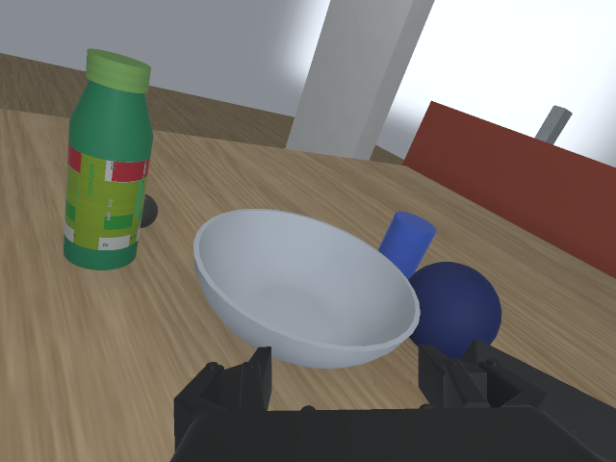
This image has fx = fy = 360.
depth of the bottle seen at [108, 163]: 195 millimeters
how much farther the bowl seen at [303, 288] is than the ball seen at [454, 308]: 50 millimeters
the bowl seen at [303, 288] ↔ the cylinder seen at [407, 242] distance: 91 millimeters
the cylinder seen at [407, 242] camera depth: 288 millimeters
measured depth of point [396, 20]: 1098 millimeters
depth of point [165, 265]: 250 millimeters
camera-to-point [226, 243] distance: 250 millimeters
